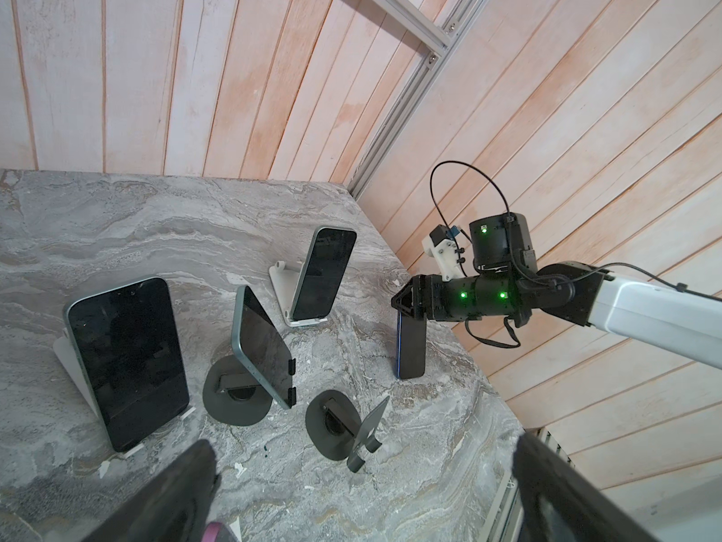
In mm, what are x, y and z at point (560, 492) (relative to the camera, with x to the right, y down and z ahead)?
(47, 49, 70)

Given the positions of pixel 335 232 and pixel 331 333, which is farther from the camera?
pixel 331 333

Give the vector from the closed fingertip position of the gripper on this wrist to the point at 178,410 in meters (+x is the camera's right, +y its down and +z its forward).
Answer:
(-0.190, 0.083, 0.222)

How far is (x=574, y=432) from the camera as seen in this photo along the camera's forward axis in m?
0.653

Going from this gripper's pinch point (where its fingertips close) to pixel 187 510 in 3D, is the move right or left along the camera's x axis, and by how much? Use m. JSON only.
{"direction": "left", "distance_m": 0.046}

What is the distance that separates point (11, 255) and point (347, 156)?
0.622 m

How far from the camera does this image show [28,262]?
33.8 cm

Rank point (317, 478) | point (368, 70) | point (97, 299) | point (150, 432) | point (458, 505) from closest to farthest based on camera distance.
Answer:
point (97, 299) < point (150, 432) < point (317, 478) < point (458, 505) < point (368, 70)

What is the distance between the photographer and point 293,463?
0.357 meters

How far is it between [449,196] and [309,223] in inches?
13.43

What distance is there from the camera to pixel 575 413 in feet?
2.123

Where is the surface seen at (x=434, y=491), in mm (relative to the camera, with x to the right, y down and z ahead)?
(108, 300, 432)

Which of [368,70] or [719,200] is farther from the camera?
[368,70]

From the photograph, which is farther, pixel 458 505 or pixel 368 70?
pixel 368 70

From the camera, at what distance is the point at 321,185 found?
30.62 inches

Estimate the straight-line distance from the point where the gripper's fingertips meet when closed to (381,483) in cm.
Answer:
37.3

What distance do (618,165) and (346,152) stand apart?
556 millimetres

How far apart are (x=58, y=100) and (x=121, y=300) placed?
0.302 metres

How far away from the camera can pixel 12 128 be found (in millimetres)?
365

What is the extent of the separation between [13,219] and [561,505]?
0.542 meters

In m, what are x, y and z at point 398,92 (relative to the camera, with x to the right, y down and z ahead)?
(0.090, -0.395, 0.728)

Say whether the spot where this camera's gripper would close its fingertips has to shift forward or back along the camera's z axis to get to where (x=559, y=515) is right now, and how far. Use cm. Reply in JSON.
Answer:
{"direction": "back", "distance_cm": 2.2}

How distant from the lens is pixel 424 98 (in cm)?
72.6

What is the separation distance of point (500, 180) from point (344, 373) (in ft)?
1.645

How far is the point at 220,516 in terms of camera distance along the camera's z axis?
0.961 ft

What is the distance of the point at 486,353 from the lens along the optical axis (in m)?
0.748

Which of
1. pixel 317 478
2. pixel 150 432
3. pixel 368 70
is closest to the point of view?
pixel 150 432
